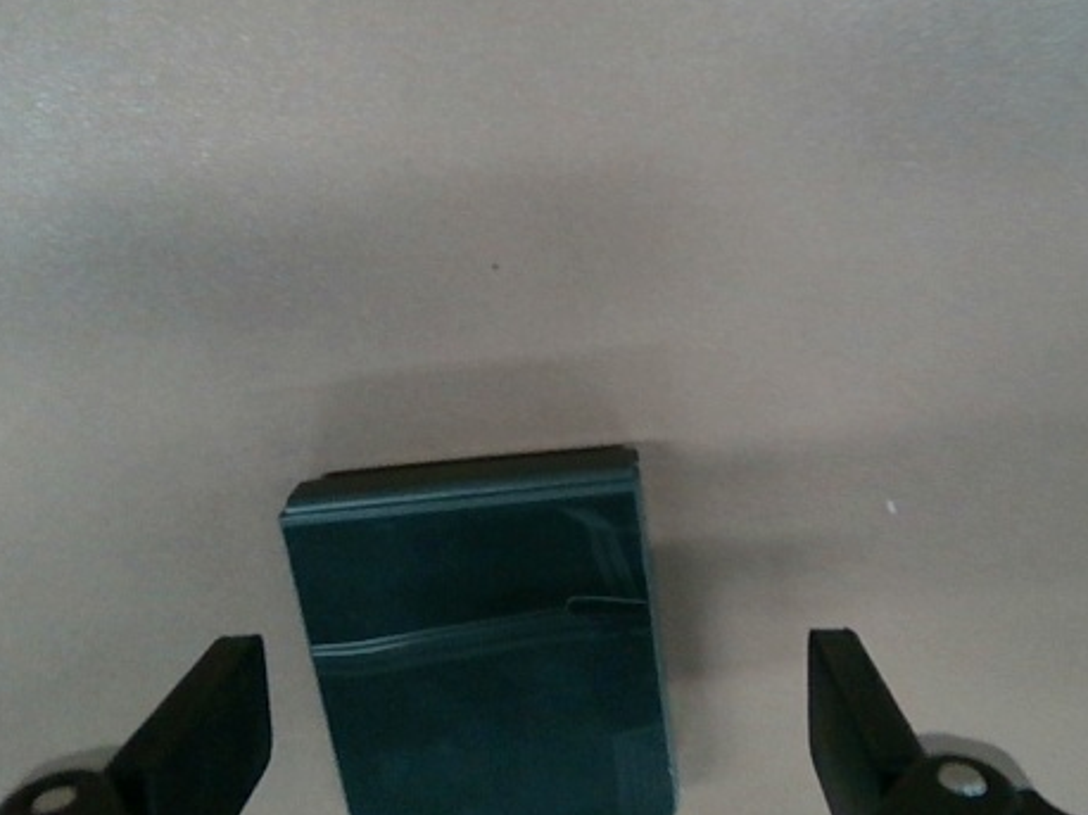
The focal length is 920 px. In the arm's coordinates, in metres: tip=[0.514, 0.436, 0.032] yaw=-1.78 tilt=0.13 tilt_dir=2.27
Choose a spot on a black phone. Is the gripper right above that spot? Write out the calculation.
Black phone: pixel (481, 642)
Where the gripper would land: (550, 601)
Error right in the image ~ -0.014 m
Error up in the image ~ -0.010 m
Image right, in the arm's axes = (cos(yaw), sin(yaw)) = (cos(-1.78), sin(-1.78)) = (-0.208, -0.978)
Image up, in the arm's axes = (-sin(yaw), cos(yaw)) = (0.978, -0.208)
Move = error right * image right + error up * image up = -0.014 * (-0.208, -0.978) + (-0.010) * (0.978, -0.208) = (-0.007, 0.016) m
New position = tip + move = (0.514, 0.436) + (-0.007, 0.016) = (0.507, 0.452) m
Distance to move = sqrt((-0.007)**2 + 0.016**2) = 0.017 m
Lined up (within 0.02 m)? 0.017 < 0.02, so yes
